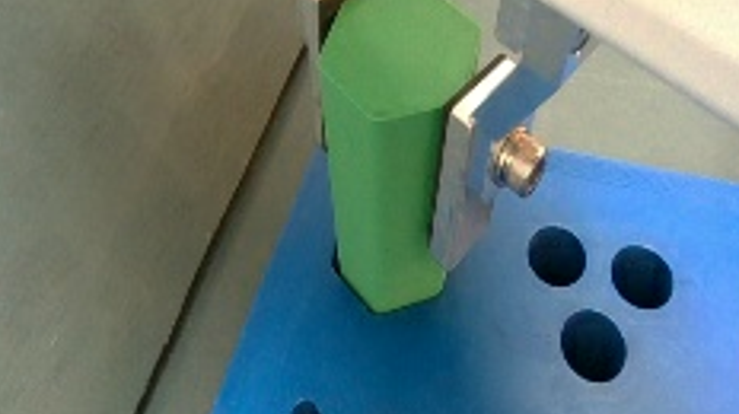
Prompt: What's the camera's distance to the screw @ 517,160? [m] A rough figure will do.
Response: Close to 0.11 m.

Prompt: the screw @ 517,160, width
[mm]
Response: I'd say 11 mm.

